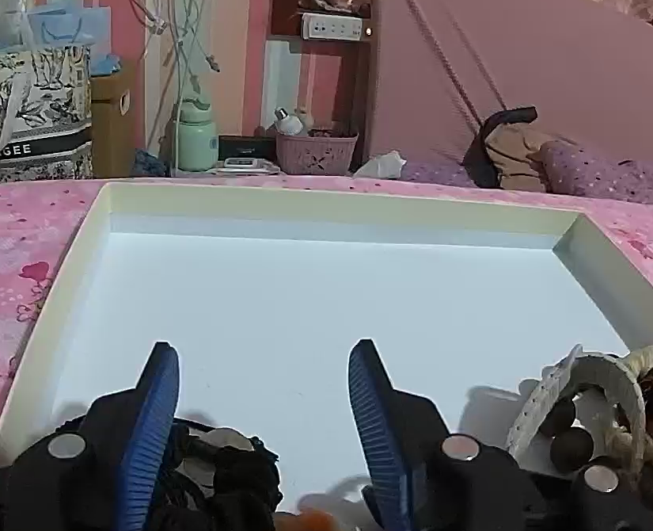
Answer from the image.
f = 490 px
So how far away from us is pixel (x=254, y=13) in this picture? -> 101.7 cm
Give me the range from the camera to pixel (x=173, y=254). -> 26.4 cm
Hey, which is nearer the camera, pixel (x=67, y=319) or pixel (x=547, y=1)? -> Pixel (x=67, y=319)
